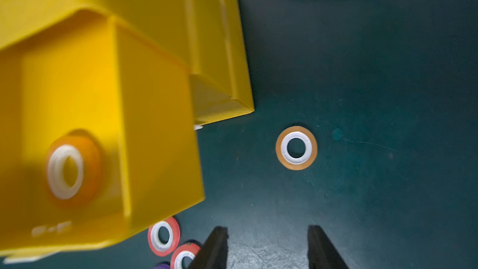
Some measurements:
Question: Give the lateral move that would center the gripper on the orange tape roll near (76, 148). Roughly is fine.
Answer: Left 5 inches.

